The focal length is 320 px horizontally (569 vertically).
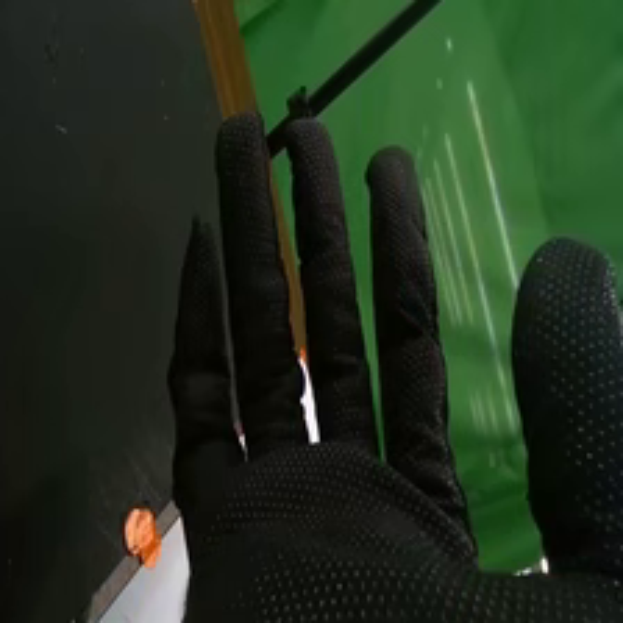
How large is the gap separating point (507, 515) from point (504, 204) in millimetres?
677

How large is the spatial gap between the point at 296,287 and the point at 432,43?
3.478 feet

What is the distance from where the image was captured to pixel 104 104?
0.221m

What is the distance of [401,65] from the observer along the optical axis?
124.0cm

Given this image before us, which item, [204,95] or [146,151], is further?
[204,95]

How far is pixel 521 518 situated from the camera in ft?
3.920

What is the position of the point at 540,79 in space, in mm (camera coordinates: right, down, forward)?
(830, -475, 1141)

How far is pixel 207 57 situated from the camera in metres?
0.361

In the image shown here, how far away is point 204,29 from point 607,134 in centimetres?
135.4

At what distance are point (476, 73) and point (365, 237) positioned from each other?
54.3 cm

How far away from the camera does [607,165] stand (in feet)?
3.545

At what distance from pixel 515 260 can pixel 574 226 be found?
0.634ft

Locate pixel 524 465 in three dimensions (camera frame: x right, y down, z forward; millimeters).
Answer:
(801, 336, 1190)

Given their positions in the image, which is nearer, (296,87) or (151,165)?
(151,165)

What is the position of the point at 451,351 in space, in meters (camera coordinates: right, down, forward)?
(0.553, 0.096, 1.262)

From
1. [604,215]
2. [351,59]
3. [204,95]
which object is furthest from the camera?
[604,215]

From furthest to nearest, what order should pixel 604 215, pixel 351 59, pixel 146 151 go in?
1. pixel 604 215
2. pixel 351 59
3. pixel 146 151

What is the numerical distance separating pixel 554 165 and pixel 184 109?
1.311 metres

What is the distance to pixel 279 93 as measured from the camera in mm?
1305

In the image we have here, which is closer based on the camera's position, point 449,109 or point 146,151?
point 146,151

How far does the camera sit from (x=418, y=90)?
4.041 feet

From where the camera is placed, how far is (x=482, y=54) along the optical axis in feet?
3.889

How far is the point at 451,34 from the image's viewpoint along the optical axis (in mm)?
1202
